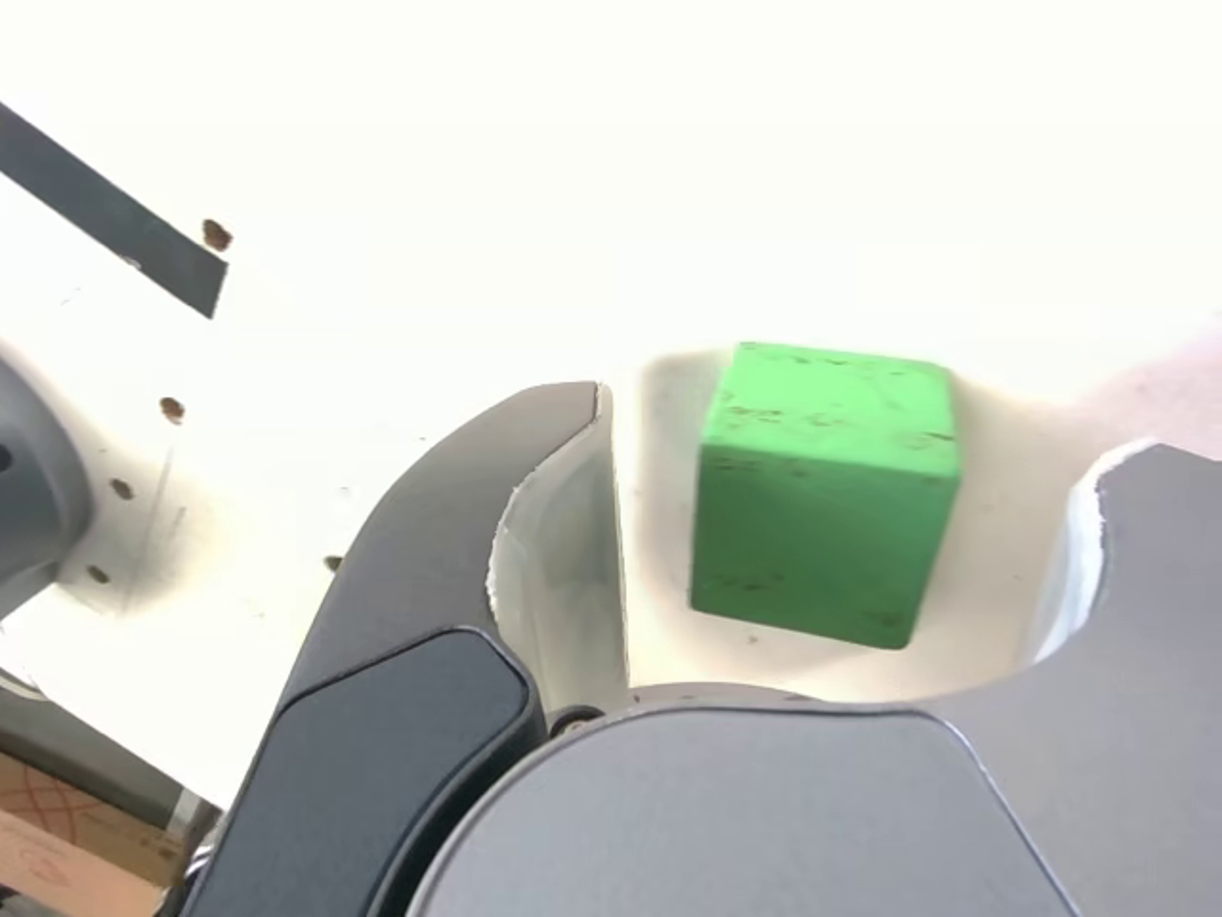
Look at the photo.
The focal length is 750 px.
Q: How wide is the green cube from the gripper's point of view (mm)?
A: 41
